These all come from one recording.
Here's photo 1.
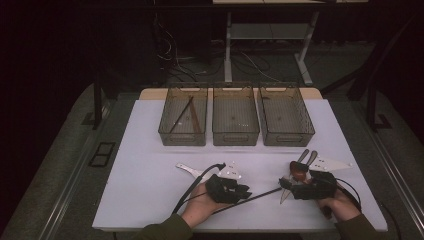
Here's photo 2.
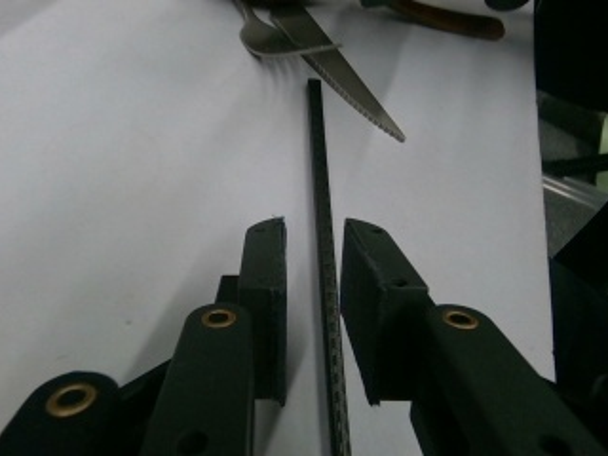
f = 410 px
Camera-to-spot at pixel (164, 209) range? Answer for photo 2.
About 136 millimetres
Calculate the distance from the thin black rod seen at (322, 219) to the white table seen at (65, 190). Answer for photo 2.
About 87 millimetres
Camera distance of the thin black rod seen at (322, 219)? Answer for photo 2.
About 147 millimetres
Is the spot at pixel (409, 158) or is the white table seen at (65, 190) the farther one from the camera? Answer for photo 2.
The spot at pixel (409, 158)
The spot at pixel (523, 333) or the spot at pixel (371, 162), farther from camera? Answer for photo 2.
The spot at pixel (371, 162)
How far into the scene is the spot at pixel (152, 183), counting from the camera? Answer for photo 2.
About 141 millimetres
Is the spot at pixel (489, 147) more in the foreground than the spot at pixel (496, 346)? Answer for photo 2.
No
